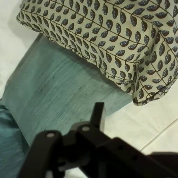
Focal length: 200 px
Pixel (101, 20) is at a depth of 0.38 metres.
Pixel (33, 16) appears at a camera distance of 0.49 metres.
Between pixel (125, 48) and pixel (166, 154), the distance is 0.31 metres.
Taking depth into account, pixel (156, 46) and pixel (33, 16) are 0.31 metres apart.
In the comparison between pixel (125, 84) and pixel (151, 41), the closer to the camera is pixel (151, 41).
Pixel (151, 41) and pixel (101, 20) are 0.11 metres apart.
The camera is separated from pixel (125, 48) by 0.38 metres.
Measured from the camera, pixel (156, 46) is 0.35 metres away.
